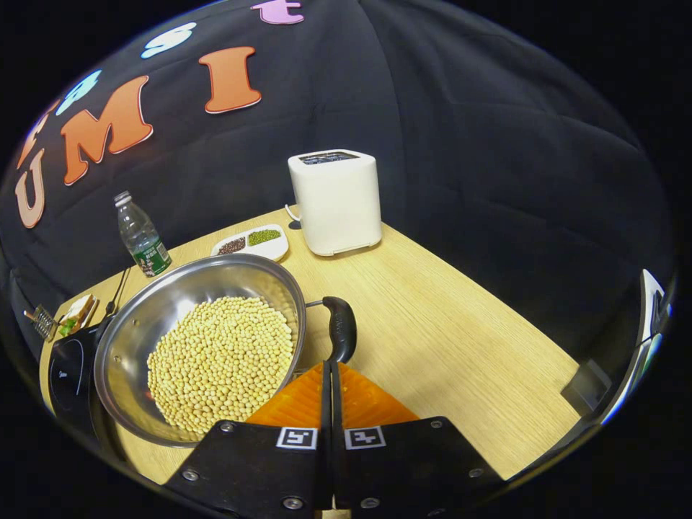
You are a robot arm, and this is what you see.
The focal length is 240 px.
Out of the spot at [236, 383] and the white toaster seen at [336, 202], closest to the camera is the spot at [236, 383].
